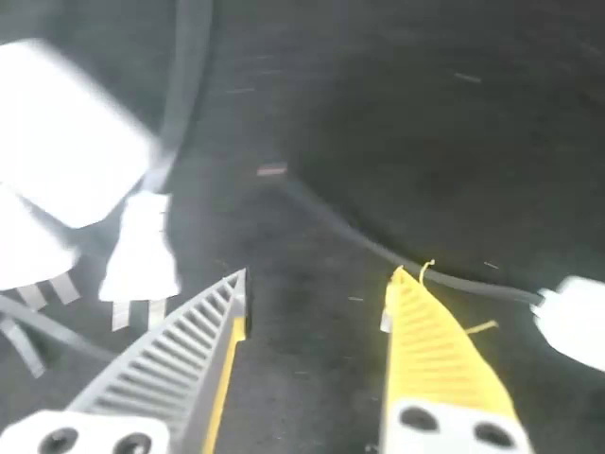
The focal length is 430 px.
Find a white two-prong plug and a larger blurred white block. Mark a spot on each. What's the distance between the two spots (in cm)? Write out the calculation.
White two-prong plug: at (141, 261), depth: about 15.7 cm
Larger blurred white block: at (67, 131), depth: about 13.9 cm
Gap across the image: about 4.7 cm
Depth gap = 15.7 - 13.9 = 1.8 cm
Total distance = sqrt(gap across the image^2 + depth gap^2) = sqrt(4.7^2 + 1.8^2) = 5.0 cm
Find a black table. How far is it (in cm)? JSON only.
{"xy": [425, 141], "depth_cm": 14.5}
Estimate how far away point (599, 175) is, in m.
0.153
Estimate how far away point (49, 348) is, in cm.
18.2
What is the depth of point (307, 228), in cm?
15.9
